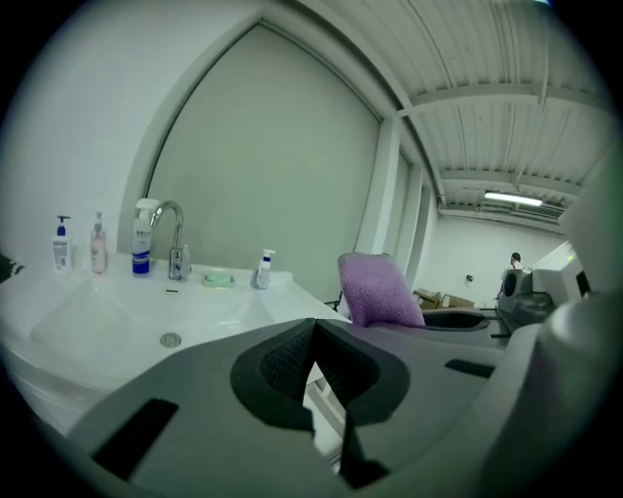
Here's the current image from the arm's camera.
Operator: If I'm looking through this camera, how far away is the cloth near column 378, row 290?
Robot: Roughly 105 mm.
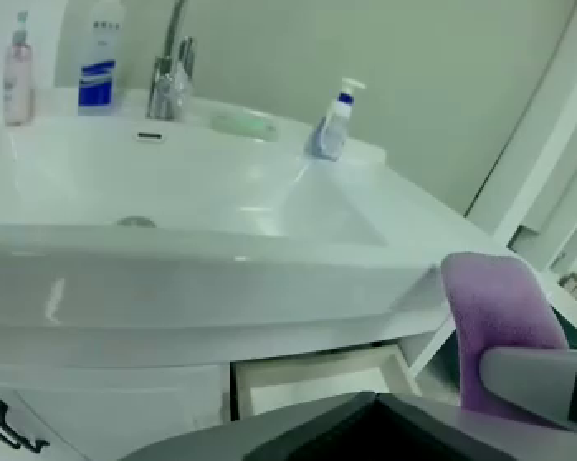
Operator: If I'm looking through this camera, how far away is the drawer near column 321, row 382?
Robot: Roughly 334 mm.
